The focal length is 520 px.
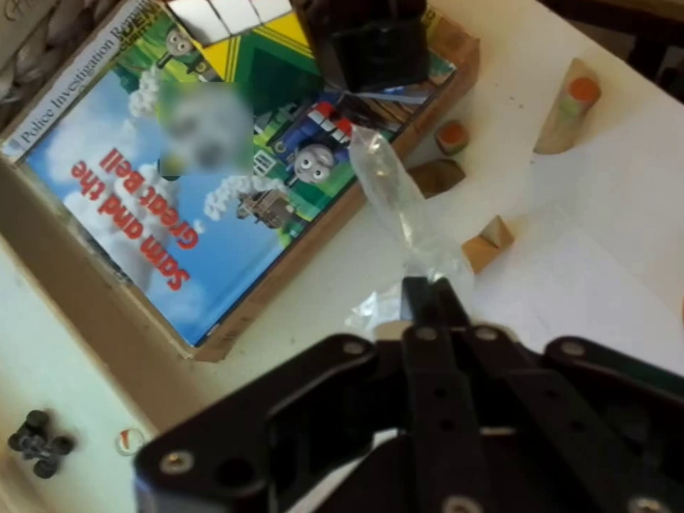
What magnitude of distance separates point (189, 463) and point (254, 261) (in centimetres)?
26.7

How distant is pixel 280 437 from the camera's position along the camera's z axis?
0.317 ft

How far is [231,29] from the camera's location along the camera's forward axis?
0.914ft

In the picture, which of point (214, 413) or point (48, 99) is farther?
point (48, 99)

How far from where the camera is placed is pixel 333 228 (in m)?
0.390

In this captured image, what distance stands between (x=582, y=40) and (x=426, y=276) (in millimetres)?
324

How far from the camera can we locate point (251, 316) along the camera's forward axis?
38.8cm

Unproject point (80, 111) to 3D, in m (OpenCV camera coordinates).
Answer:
(-0.199, -0.110, 0.393)

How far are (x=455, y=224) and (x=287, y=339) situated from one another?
154mm

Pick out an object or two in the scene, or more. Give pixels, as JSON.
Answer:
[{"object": "bag", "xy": [399, 199]}]

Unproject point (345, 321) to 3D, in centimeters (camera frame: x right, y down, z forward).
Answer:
(0.3, 4.9, 39.4)

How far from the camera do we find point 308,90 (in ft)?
1.166

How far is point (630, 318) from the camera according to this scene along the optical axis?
360 millimetres

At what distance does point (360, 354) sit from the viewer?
11.8 centimetres

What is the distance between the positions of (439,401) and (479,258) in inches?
11.12

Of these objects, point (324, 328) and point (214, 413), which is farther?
point (324, 328)

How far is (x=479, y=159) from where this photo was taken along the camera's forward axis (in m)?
0.396

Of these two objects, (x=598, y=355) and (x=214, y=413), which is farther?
(x=598, y=355)
